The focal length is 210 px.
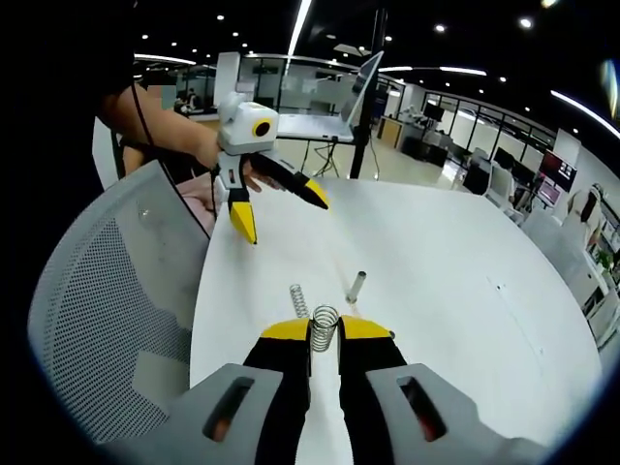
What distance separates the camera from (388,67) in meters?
4.426

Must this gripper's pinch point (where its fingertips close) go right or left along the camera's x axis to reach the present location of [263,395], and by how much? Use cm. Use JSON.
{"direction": "left", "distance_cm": 2.0}

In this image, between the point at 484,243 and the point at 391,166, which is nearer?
the point at 484,243

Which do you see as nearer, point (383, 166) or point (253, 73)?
point (383, 166)

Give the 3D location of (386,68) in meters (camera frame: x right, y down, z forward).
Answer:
(2.025, -4.770, 4.481)

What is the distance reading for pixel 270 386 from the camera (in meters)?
0.049

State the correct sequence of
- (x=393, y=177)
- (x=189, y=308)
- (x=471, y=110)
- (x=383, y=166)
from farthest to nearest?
(x=471, y=110) → (x=383, y=166) → (x=393, y=177) → (x=189, y=308)

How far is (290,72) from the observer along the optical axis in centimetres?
430.8

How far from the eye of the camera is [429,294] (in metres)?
0.305

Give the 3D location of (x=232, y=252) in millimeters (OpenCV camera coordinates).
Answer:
(-144, 40, 325)

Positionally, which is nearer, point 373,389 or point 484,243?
point 373,389

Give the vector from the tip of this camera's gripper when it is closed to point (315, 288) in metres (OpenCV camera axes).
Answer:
(-0.008, 0.026, 0.168)

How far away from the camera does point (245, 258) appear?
320 mm

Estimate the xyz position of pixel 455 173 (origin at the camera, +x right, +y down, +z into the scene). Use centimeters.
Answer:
(342.4, -135.7, 414.3)

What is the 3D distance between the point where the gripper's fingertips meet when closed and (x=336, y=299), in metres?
0.163

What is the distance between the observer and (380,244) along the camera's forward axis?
0.398 m

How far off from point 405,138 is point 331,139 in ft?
15.893

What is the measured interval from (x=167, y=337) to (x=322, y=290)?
23.0 centimetres

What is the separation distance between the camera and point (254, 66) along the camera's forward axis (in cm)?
406.1

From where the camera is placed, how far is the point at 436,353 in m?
0.215

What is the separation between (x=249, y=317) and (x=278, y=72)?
19.635ft

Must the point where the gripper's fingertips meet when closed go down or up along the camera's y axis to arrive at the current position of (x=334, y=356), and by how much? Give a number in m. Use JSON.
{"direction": "down", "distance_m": 0.091}

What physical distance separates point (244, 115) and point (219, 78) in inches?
228.41

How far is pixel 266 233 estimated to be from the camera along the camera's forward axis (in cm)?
37.7

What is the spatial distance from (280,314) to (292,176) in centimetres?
18.9

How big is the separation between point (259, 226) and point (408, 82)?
22.602ft

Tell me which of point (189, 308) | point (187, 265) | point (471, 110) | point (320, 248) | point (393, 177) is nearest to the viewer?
point (189, 308)
